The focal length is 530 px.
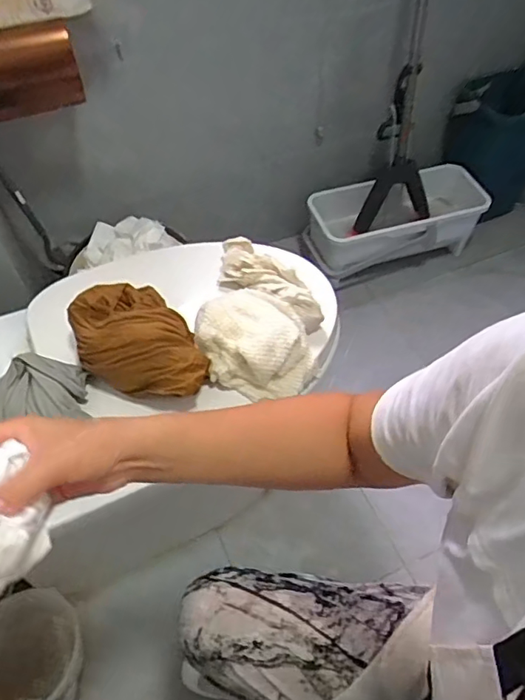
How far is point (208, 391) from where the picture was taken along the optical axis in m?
0.72

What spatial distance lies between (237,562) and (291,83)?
1076 mm

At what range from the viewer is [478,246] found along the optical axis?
4.782 ft

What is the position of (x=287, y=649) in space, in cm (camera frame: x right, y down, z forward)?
(2.4, 28.8, 51.4)

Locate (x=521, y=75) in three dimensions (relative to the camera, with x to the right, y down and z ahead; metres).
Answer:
(0.613, -0.648, 1.264)

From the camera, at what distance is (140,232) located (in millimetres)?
1056

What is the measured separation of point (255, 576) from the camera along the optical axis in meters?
0.56

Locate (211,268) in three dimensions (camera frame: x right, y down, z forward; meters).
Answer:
(-0.083, -0.131, 0.864)

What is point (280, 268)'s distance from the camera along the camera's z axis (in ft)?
2.58

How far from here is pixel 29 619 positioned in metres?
0.82

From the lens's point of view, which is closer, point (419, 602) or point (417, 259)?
point (419, 602)

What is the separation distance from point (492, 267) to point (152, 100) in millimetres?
965

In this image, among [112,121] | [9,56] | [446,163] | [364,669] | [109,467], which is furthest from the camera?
[446,163]

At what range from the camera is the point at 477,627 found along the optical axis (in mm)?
309

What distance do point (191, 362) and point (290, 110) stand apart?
0.92m

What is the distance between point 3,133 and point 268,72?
597 millimetres

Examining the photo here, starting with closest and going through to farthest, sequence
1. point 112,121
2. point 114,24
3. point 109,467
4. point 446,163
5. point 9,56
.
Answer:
point 109,467
point 9,56
point 114,24
point 112,121
point 446,163

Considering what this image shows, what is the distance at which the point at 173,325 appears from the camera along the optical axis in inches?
27.38

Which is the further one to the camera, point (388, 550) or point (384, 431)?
point (388, 550)

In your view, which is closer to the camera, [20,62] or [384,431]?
[384,431]

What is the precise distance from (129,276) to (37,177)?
1.832 ft

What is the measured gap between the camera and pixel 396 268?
1.44 m

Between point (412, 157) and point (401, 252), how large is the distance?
0.24 m
